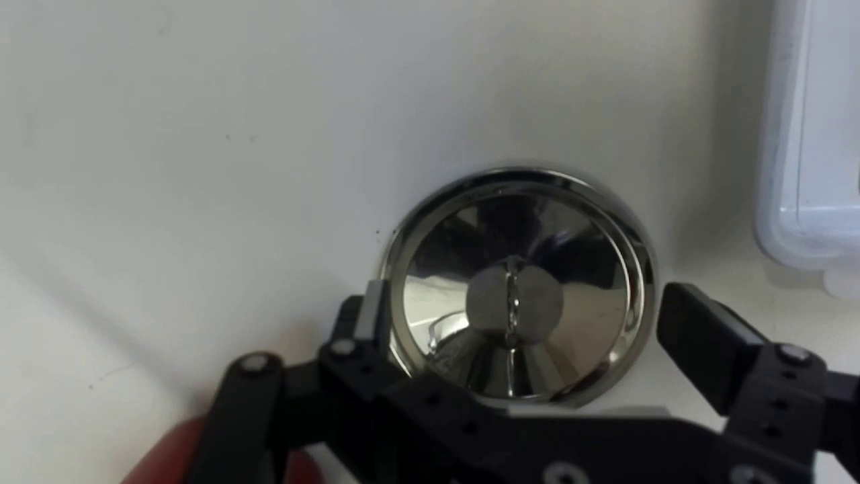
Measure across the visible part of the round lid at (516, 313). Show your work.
Real size ≈ 8.9 cm
Endpoints: (514, 399), (521, 169)
Size in pixels = √((521 - 514)² + (399 - 169)²) = 230 px
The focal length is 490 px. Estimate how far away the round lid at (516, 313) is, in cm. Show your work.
Depth = focal length · real size / size in pixels = 490 · 8.9 / 230 = 19.0 cm
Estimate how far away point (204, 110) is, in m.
0.17
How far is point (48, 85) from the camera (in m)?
0.18
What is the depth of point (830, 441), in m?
0.12
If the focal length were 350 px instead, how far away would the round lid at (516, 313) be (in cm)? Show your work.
Depth = focal length · real size / size in pixels = 350 · 8.9 / 230 = 13.5 cm
